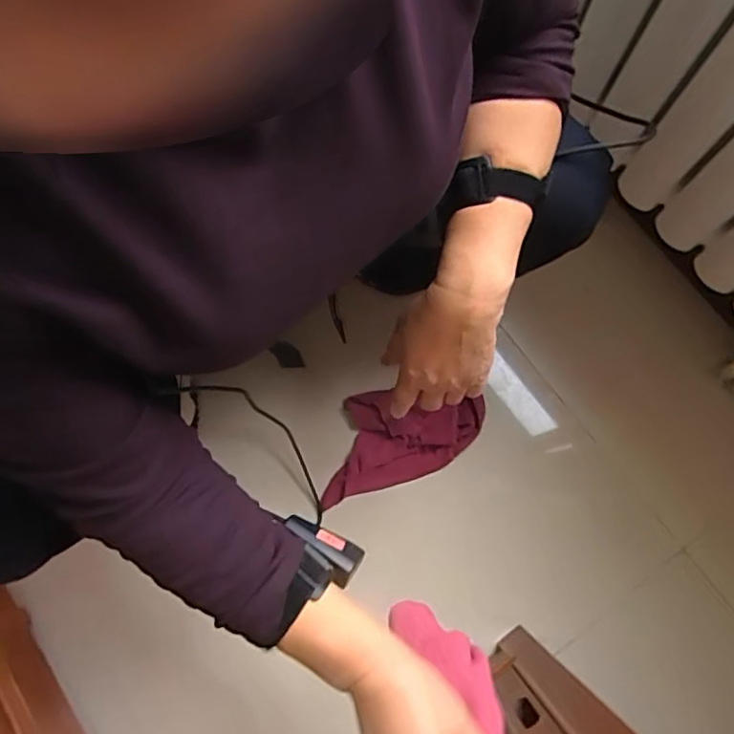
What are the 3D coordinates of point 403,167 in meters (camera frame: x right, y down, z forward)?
(0.020, -0.111, 0.314)

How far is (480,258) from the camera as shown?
410 mm

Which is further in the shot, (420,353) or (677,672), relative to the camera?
(677,672)

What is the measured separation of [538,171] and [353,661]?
1.253 ft

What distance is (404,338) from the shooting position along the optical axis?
472 mm

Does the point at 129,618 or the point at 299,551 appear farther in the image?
the point at 129,618

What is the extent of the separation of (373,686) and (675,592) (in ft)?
1.758

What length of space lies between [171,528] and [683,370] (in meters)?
0.736

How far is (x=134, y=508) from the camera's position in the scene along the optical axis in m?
0.350

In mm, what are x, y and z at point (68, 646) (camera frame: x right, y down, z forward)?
(-400, 374, 757)

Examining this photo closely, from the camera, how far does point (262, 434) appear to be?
0.770m

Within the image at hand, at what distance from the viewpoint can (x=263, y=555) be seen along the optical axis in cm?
40.2

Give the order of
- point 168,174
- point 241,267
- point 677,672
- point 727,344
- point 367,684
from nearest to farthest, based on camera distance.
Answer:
point 168,174 < point 241,267 < point 367,684 < point 677,672 < point 727,344

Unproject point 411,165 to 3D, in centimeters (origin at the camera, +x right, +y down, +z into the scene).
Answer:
(2.5, -11.3, 31.7)

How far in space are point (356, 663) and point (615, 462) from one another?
536mm

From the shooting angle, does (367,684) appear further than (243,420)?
No

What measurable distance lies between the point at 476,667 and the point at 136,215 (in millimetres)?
407

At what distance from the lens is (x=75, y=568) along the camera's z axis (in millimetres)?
816

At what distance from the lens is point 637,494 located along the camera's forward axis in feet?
2.543

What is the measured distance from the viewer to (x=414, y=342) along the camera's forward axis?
45.7 centimetres

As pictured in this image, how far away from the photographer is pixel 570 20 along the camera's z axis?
1.309 feet

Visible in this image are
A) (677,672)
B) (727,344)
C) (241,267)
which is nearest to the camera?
(241,267)

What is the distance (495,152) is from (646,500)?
0.572 metres
